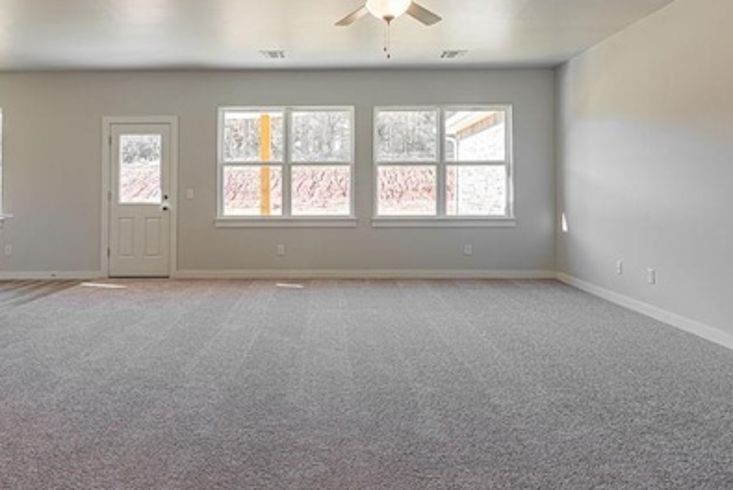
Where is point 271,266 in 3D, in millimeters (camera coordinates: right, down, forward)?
(-1220, 267, 7935)

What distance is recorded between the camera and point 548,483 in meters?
2.14

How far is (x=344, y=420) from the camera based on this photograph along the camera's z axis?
111 inches

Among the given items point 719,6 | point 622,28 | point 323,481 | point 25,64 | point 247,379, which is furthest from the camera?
point 25,64

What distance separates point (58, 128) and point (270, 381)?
6.10 metres

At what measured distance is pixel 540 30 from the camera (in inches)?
229

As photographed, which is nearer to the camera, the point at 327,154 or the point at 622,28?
the point at 622,28

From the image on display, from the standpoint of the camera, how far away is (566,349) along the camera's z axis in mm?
4072

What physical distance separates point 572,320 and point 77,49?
5.93 metres

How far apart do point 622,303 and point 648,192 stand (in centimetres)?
117

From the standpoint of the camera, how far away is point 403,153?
7854 mm

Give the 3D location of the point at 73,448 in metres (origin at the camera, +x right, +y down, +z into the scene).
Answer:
(-1.18, 0.82, 2.54)

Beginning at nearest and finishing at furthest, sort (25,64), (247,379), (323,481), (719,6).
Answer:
(323,481), (247,379), (719,6), (25,64)

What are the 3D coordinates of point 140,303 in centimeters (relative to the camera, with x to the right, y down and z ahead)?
(-222, 57, 609)

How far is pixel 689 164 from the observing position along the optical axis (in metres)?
4.58

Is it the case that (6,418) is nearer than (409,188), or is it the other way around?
(6,418)

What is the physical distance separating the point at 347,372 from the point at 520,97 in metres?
5.29

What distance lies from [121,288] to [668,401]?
19.8 feet

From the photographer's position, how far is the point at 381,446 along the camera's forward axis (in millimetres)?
2504

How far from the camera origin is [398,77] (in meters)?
7.73

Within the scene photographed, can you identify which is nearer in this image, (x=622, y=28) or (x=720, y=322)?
(x=720, y=322)

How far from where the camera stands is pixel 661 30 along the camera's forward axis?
4.97m

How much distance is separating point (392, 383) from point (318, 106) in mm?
5188
